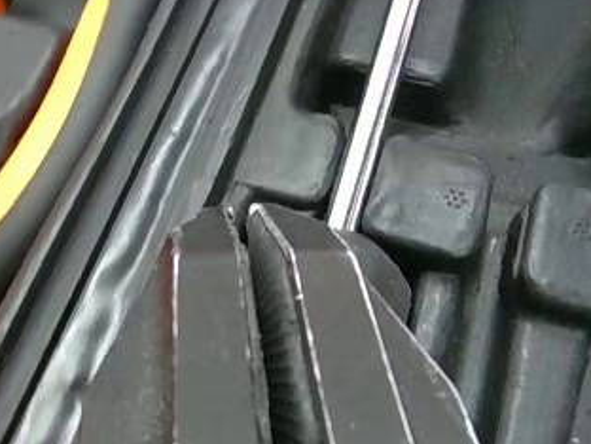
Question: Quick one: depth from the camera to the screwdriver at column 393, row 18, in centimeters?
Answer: 14.3 cm

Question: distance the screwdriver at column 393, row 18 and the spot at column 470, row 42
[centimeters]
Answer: 1.7 cm

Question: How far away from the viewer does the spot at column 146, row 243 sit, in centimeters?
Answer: 10.6 cm

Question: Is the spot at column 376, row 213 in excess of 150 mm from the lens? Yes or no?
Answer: no

